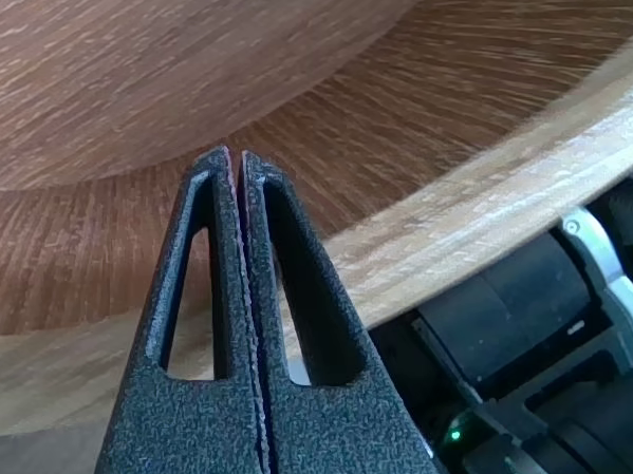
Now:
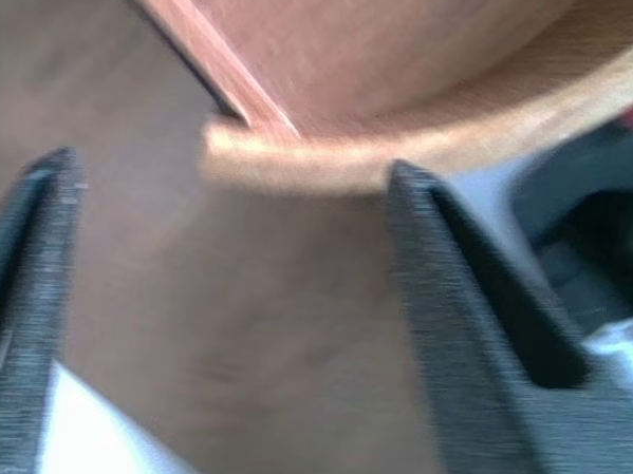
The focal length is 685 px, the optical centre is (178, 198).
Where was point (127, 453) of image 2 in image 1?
out of view
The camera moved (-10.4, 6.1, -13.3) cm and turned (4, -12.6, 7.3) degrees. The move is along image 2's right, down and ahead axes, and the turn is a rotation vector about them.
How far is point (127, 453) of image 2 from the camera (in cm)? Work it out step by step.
Same point in image 1: out of view, so can't triangulate
Estimated depth: about 92.1 cm
